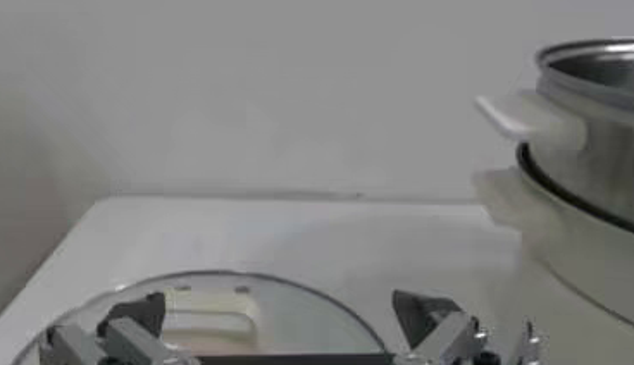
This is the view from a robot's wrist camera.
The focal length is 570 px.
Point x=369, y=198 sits 716 millimetres from the camera.
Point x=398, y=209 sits 685 millimetres from the camera.
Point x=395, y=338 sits 464 millimetres from the camera.
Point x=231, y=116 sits 673 millimetres from the camera.
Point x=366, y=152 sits 695 millimetres from the camera.
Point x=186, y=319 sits 375 millimetres from the camera.
